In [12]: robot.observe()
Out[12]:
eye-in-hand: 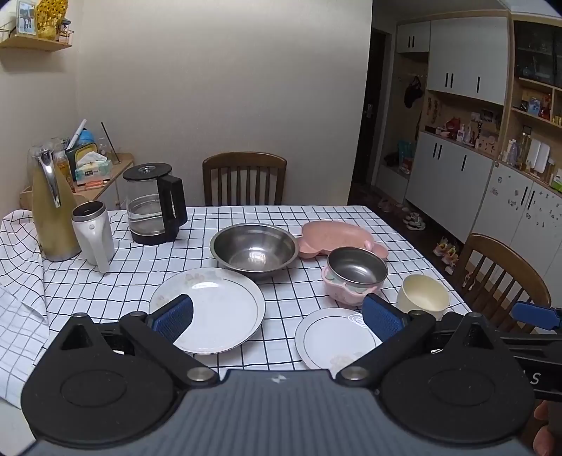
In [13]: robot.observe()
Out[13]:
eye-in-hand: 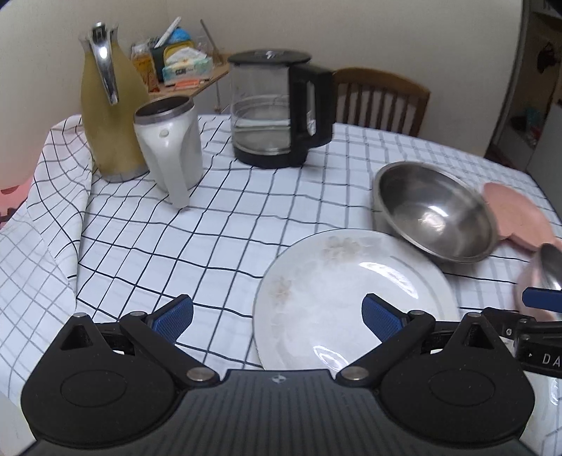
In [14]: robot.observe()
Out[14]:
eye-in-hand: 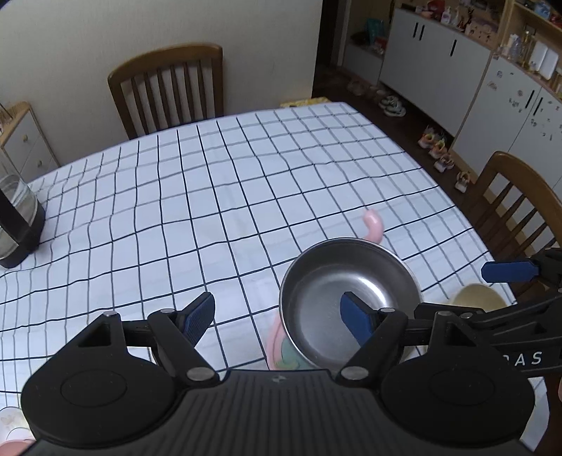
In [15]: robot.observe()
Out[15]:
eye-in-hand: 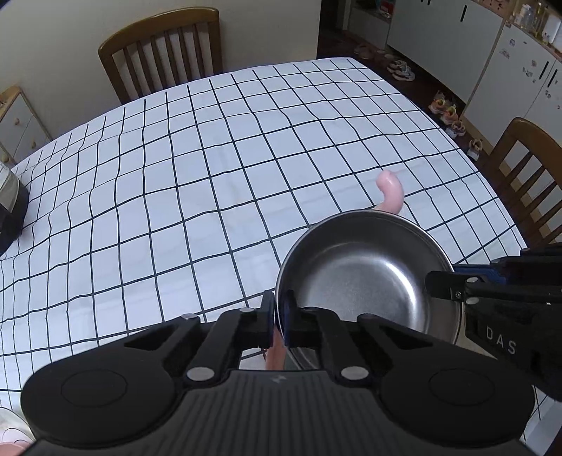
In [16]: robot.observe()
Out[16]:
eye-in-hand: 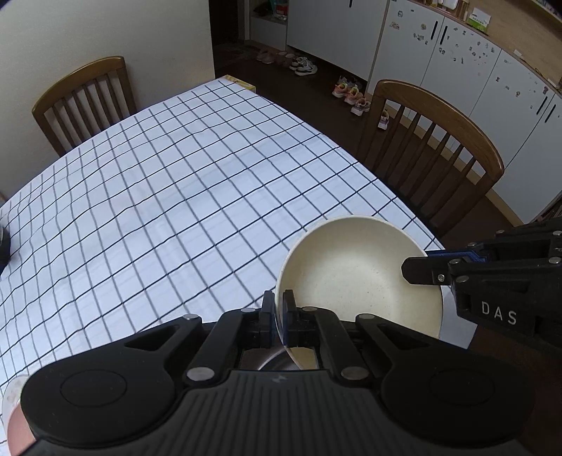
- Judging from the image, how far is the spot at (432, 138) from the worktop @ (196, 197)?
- 71.9 inches.
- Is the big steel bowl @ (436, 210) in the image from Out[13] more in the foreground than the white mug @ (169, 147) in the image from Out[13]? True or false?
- False.
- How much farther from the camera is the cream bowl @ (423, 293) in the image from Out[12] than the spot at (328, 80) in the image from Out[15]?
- 4.7 inches.
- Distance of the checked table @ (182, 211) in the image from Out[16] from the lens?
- 14.7 inches.
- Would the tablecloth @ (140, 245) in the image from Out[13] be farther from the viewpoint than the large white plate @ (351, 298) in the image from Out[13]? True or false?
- True.
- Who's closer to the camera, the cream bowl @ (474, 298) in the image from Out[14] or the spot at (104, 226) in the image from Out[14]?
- The cream bowl @ (474, 298) in the image from Out[14].
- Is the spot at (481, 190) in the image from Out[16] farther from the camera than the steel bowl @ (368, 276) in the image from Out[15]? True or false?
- True.
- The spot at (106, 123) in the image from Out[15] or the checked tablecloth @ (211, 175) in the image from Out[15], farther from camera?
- The spot at (106, 123) in the image from Out[15].
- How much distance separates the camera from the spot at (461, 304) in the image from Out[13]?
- 9.7 inches.
